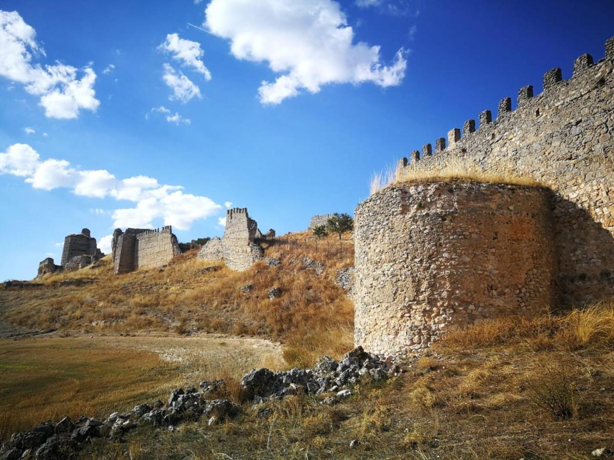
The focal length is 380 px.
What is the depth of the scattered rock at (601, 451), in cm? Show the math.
Endpoints: (591, 454), (613, 451)
True size ≈ 21.8 cm
Size in pixels = √((613 − 591)² + (454 − 451)²) = 22 px
Distance = focal length × true size ÷ size in pixels = 380 × 21.8 ÷ 22 = 376.5 cm
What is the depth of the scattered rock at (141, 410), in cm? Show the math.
Endpoints: (133, 413), (151, 405)
True size ≈ 35.3 cm
Size in pixels = √((151 − 133)² + (413 − 405)²) = 20 px
Distance = focal length × true size ÷ size in pixels = 380 × 35.3 ÷ 20 = 670.7 cm
